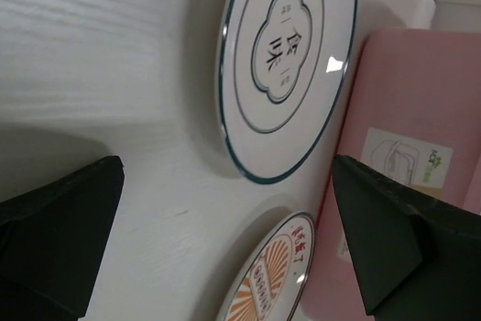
[request] Distance between end-effector fingertips and the white plate at x=289, y=17 (cm)?
[reply] 12.2 cm.
[request] Operator check: the label at x=417, y=163 left or right of TCP?
[reply] Right.
[request] At what distance from the camera does the label at x=417, y=163 appear (cm)?
[reply] 34.5 cm.
